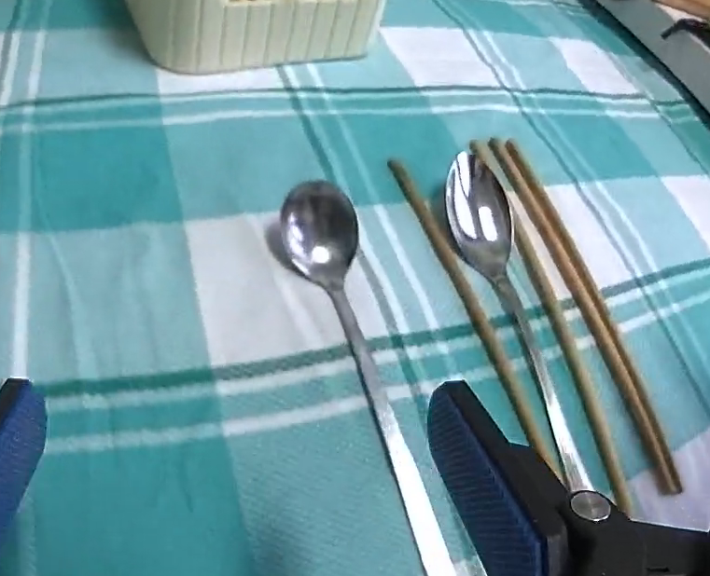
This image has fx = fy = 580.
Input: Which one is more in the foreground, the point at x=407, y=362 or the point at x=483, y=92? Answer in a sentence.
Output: Of the point at x=407, y=362 and the point at x=483, y=92, the one in front from the camera's view is the point at x=407, y=362.
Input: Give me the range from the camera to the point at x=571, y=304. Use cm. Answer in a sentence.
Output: Looking through the camera, the point at x=571, y=304 is about 28.6 cm away.
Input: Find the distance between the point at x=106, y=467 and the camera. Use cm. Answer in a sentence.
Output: The range from the camera to the point at x=106, y=467 is 17.9 cm.
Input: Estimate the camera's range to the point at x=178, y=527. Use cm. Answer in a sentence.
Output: Relative to the camera, the point at x=178, y=527 sits at a depth of 17.5 cm.
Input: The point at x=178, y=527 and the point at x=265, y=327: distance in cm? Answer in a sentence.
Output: The real-world distance between the point at x=178, y=527 and the point at x=265, y=327 is approximately 8.7 cm.
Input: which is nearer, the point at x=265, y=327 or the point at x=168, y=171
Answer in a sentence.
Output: Between the point at x=265, y=327 and the point at x=168, y=171, the one closer to the camera is the point at x=265, y=327.
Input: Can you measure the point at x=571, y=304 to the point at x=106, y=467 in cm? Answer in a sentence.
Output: Measured point to point, the point at x=571, y=304 and the point at x=106, y=467 are 23.0 cm apart.
